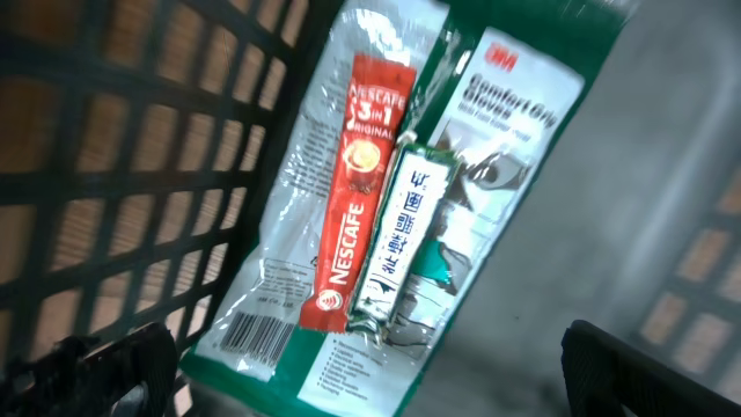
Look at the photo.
> How do I reposition the tool tip sideways and up or down so it's aimed at the green packet @ [513, 57] (millimeters)?
73 right, then 58 up
> How far forward, along the gripper's axis, is the barcode from the tips of the jaws (millimeters)?
99
> to reach the barcode do the jaws go right?
no
> Say the move that gets the fingers lined up with the red sachet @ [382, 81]. Report lengths in millimeters.
7 right, then 46 up
